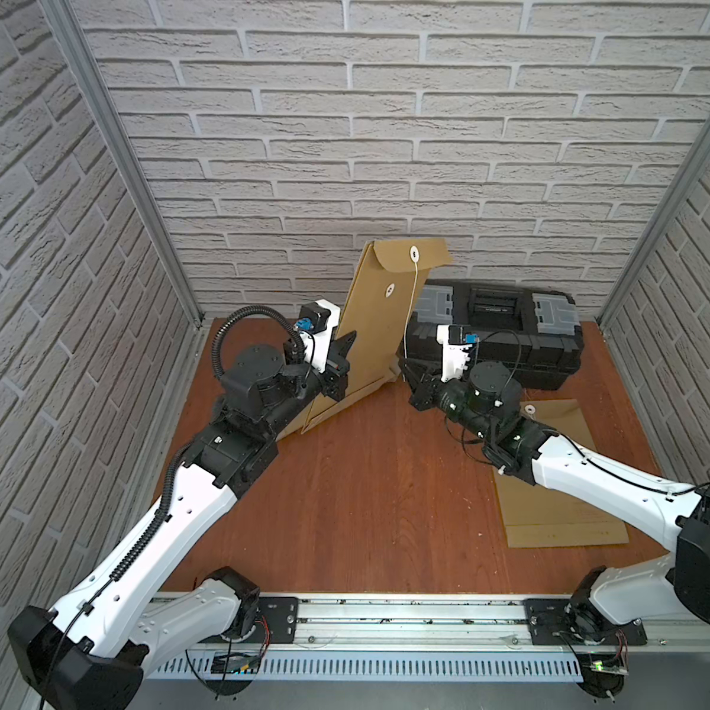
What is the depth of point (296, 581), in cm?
80.3
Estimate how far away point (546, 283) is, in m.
1.186
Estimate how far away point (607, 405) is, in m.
1.054
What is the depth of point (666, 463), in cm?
100.5
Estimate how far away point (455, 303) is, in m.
1.021
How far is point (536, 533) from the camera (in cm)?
85.3
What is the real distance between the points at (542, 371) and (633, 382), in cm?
35.0
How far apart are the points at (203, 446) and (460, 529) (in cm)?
57.2
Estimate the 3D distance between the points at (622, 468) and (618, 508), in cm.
4.7
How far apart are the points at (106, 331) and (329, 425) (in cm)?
50.5
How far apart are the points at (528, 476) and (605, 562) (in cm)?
39.9
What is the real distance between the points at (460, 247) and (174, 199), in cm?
69.9
